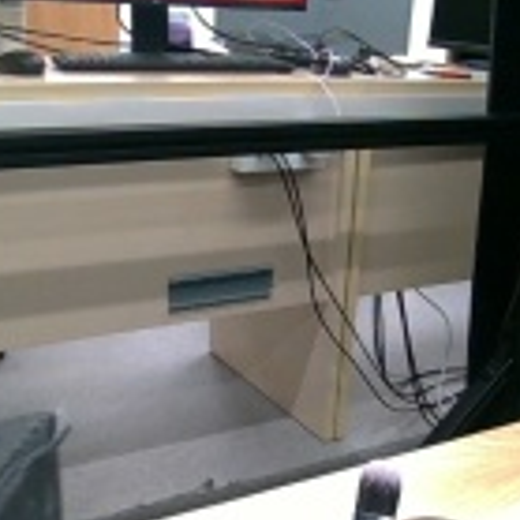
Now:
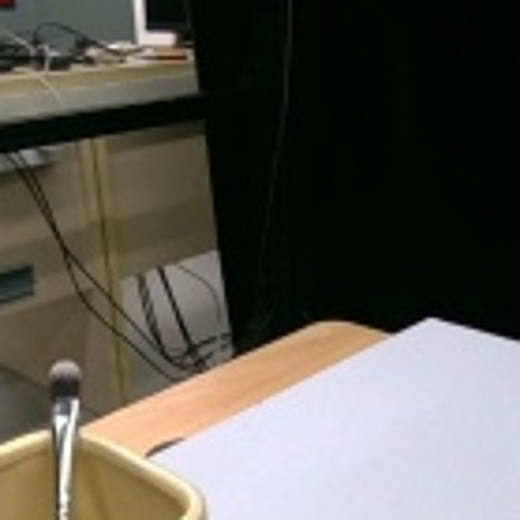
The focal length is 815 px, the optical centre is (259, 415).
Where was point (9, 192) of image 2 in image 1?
[264, 193]
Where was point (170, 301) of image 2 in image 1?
[402, 325]
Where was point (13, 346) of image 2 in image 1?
[236, 343]
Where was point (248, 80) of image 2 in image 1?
out of view
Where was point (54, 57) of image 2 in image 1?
[335, 63]
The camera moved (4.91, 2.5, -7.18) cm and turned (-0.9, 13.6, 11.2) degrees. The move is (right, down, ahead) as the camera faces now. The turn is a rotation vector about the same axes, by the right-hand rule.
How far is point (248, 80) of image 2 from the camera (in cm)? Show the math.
Match in image 1: out of view, so can't triangulate
Depth ≈ 139.7 cm
